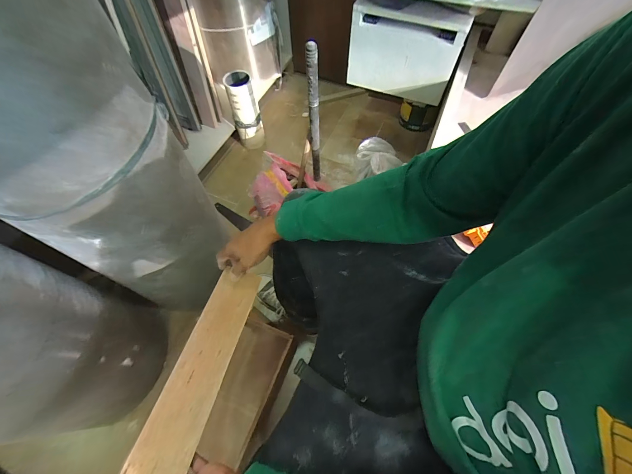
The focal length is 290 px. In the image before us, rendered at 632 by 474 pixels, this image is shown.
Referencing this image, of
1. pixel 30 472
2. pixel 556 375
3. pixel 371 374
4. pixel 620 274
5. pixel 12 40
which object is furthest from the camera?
pixel 30 472

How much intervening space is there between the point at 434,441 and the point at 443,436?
31 millimetres

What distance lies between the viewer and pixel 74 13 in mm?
350

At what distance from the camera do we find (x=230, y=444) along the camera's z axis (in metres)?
0.801

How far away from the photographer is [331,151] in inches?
52.54

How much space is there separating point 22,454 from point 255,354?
66.6 centimetres

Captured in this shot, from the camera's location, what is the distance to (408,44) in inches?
36.50

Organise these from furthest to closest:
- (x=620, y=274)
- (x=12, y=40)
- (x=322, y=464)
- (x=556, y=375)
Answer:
(x=322, y=464) → (x=12, y=40) → (x=556, y=375) → (x=620, y=274)

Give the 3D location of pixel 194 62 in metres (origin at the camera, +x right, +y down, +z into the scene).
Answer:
(-0.455, -0.654, 1.070)

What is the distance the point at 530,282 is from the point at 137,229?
0.614 meters

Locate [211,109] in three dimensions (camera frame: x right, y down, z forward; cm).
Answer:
(-44.9, -54.8, 122.8)

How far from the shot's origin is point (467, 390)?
1.014 feet

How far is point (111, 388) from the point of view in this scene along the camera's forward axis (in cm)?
73.3

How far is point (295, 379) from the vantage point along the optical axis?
87.2 centimetres

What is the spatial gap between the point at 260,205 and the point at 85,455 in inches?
34.71

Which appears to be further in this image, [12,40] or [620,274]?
[12,40]

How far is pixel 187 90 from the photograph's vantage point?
3.665 feet

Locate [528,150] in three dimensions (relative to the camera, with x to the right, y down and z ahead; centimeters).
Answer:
(19.6, -8.0, 26.3)

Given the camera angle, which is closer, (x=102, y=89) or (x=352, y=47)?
(x=102, y=89)

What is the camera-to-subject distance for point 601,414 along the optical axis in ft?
0.629

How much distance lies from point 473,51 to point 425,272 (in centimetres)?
101.4

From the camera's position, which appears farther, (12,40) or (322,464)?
(322,464)

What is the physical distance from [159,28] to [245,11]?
1.368ft
